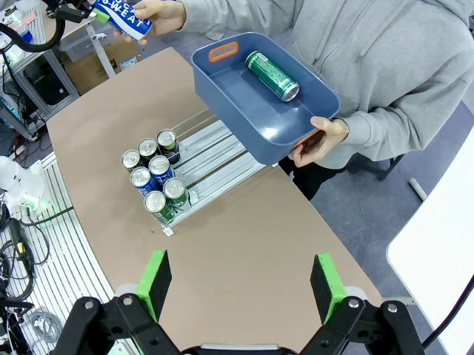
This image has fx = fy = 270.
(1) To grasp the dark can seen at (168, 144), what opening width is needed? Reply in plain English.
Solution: Side to side, the width of the dark can seen at (168, 144) is about 5.2 centimeters.
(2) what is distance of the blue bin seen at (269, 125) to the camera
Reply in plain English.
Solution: The picture puts the blue bin seen at (269, 125) at a depth of 55.2 centimeters.
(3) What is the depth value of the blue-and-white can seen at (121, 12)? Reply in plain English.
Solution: The estimated depth of the blue-and-white can seen at (121, 12) from the camera is 40.9 centimeters.
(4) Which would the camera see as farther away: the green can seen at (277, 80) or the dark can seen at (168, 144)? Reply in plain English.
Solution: For the green can seen at (277, 80) versus the dark can seen at (168, 144), the deeper object is the dark can.
